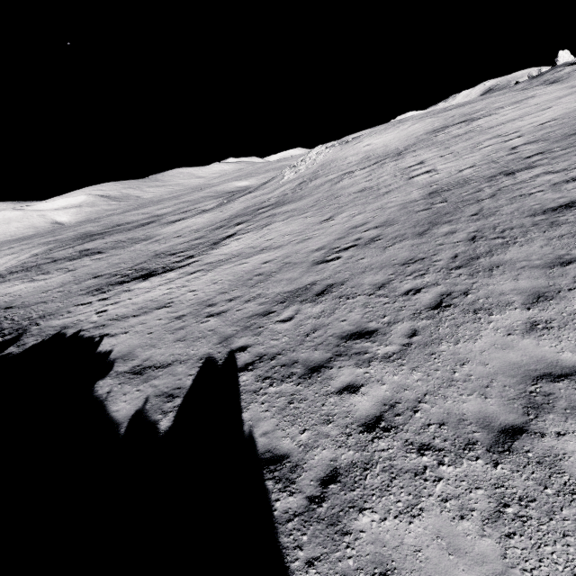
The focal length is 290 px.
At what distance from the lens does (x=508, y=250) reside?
30.1 feet

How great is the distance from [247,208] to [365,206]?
18.8m

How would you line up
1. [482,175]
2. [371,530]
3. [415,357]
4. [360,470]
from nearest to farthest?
1. [371,530]
2. [360,470]
3. [415,357]
4. [482,175]

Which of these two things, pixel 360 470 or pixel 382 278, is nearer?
pixel 360 470

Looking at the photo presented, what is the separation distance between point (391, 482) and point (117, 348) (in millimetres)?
11658

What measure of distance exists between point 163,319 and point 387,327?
33.8ft

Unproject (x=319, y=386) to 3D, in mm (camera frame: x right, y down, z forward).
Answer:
(785, 2422, 7078)

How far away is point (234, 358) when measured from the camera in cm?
919

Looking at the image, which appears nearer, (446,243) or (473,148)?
(446,243)

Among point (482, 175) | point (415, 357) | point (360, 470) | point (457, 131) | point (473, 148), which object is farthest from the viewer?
point (457, 131)

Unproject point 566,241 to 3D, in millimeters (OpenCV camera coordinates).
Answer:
(8236, -1370, 8516)

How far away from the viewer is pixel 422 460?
493 cm

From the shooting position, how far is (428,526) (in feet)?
13.7

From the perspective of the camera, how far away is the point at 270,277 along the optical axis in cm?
1405

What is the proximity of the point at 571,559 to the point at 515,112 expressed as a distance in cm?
3289

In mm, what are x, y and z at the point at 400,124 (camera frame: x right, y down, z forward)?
(14201, -20702, 36500)

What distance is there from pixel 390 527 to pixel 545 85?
53585mm

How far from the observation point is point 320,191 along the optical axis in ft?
87.7

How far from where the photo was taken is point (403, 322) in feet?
26.5

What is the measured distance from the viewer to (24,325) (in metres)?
18.3

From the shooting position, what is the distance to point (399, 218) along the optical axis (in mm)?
14695

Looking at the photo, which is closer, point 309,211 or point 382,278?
point 382,278

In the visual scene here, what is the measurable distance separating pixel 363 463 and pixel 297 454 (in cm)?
129
